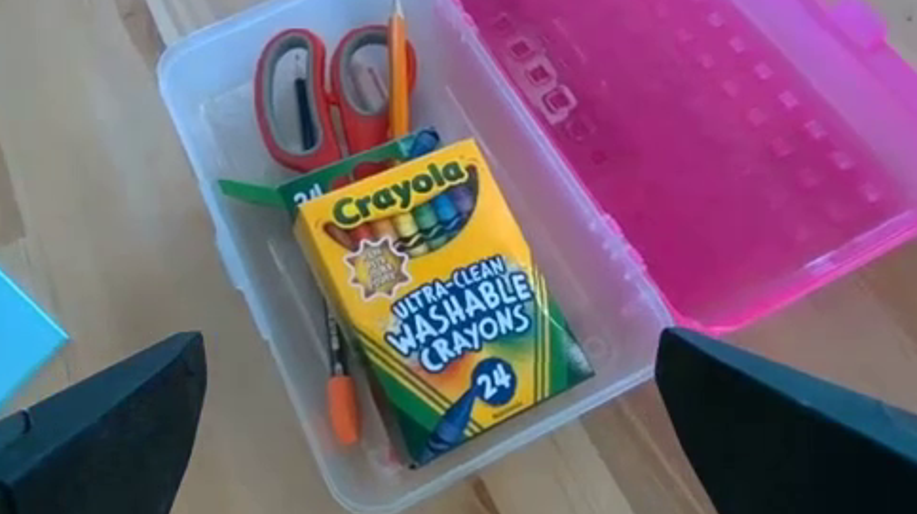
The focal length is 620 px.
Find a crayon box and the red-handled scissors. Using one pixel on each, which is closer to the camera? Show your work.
Crayon box: at (426, 294), depth ≈ 20.7 cm
Red-handled scissors: at (323, 88), depth ≈ 27.9 cm
Depths: 20.7 < 27.9
Closer: crayon box
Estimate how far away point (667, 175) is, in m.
0.27
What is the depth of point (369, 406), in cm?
24.9
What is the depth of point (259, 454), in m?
0.25
